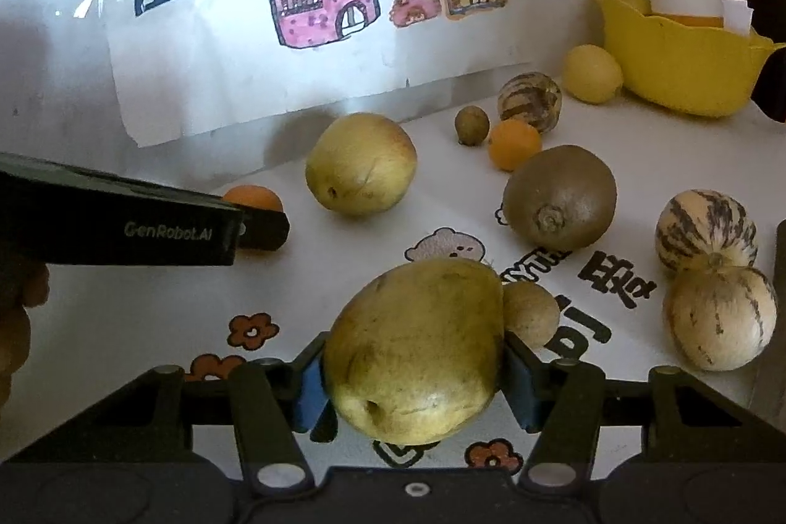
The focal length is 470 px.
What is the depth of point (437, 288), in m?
0.120
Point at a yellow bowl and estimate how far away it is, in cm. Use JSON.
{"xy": [684, 65], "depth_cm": 35.2}
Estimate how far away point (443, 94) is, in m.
0.367
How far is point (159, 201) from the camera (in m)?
0.112
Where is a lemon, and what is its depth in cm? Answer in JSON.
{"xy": [591, 72], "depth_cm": 38.9}
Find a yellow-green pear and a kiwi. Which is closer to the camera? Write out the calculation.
Yellow-green pear: pixel (415, 349), depth ≈ 10.7 cm
Kiwi: pixel (560, 198), depth ≈ 20.1 cm
Comparison: 10.7 < 20.1
Closer to the camera: yellow-green pear
